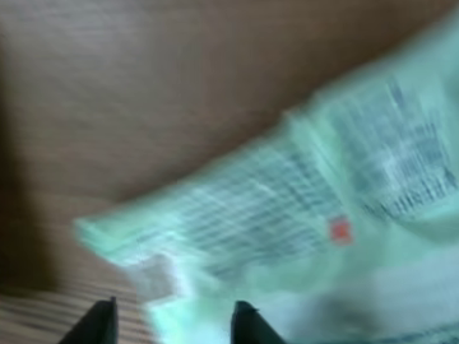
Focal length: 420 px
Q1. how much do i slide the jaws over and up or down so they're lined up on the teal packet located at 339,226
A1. 1.8 in right, 0.4 in up

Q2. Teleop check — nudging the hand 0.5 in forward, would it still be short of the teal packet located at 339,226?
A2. yes

